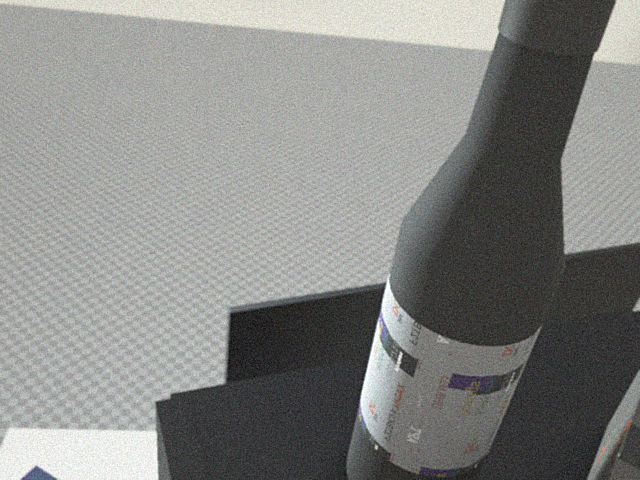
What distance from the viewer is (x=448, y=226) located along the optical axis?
219 millimetres

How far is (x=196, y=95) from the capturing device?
12.108 feet

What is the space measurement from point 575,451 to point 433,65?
444.0cm

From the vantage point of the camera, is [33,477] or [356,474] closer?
[356,474]

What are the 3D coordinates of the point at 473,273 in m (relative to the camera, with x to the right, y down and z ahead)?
(0.050, 0.011, 0.217)

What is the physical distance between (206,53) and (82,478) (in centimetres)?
364.9

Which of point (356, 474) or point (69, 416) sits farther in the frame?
point (69, 416)

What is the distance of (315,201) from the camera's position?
2.94m

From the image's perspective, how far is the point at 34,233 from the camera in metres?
2.51

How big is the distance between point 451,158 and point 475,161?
0.01 m

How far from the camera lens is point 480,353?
23.3cm

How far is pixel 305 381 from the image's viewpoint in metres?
0.36

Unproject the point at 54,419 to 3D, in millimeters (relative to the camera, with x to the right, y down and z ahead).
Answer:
(-738, 499, 1848)

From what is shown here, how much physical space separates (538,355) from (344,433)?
138 mm

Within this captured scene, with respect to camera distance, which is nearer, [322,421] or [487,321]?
[487,321]

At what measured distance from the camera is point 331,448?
32.8 cm

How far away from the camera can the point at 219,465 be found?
312mm

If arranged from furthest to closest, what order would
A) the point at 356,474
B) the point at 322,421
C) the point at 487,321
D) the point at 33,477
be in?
the point at 33,477 → the point at 322,421 → the point at 356,474 → the point at 487,321

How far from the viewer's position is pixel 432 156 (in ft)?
11.25

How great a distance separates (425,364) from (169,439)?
14.5 cm

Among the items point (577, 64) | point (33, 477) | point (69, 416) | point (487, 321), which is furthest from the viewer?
point (69, 416)

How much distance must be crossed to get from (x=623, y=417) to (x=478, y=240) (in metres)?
0.15

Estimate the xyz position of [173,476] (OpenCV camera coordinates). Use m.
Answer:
(-0.067, 0.108, 0.304)
